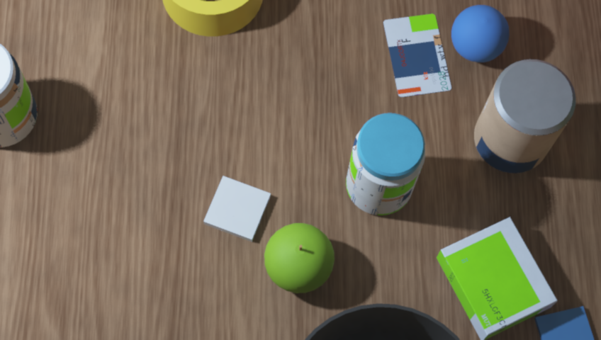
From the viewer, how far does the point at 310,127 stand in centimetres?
112.5

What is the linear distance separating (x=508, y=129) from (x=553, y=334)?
19.6 cm

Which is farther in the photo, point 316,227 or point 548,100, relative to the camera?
point 316,227

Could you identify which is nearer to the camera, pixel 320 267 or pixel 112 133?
pixel 320 267

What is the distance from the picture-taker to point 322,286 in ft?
3.515

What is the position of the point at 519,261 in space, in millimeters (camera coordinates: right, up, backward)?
(202, -84, -1055)

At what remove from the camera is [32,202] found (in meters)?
1.090

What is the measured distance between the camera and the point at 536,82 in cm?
102.8

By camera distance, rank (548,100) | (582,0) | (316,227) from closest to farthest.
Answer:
1. (548,100)
2. (316,227)
3. (582,0)

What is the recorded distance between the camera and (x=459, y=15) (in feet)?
3.693

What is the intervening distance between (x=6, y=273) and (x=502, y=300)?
45.9 cm

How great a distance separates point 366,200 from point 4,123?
0.341 meters

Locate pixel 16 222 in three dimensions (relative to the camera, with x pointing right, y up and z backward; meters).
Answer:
(-0.268, -0.049, -1.083)

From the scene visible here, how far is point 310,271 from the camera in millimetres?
1021

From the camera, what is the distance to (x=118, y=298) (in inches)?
41.77

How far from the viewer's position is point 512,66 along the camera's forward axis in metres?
1.034

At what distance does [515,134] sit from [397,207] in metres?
0.133
